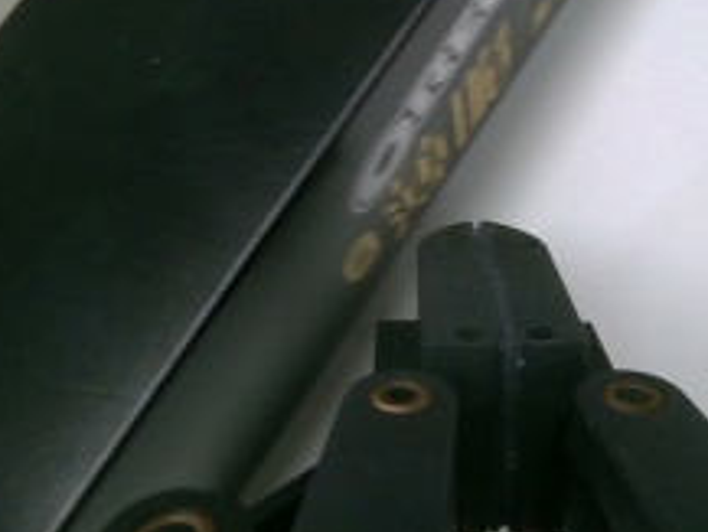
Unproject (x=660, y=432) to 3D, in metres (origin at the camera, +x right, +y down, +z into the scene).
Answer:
(0.029, 0.016, 0.065)

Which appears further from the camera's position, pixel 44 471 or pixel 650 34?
pixel 650 34

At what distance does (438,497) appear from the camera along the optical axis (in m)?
0.057

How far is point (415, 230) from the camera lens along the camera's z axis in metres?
0.126

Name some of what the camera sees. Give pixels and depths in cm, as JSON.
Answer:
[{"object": "long black box", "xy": [122, 174], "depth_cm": 8.6}]

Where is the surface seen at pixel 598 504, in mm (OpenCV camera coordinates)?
(24, 23, 69)

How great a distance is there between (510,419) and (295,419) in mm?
47

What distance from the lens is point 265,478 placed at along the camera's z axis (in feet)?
0.368

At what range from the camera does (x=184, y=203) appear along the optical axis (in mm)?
84

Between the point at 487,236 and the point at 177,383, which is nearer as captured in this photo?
the point at 177,383

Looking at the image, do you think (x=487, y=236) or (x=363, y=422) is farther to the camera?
(x=487, y=236)

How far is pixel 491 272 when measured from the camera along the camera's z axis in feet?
0.301

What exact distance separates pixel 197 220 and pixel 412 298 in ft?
0.151

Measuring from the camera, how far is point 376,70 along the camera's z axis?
0.084 m

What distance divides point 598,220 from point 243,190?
0.244 feet

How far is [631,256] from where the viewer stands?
12.7 centimetres

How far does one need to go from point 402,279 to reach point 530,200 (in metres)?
0.032

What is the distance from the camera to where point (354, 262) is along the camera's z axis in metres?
0.094
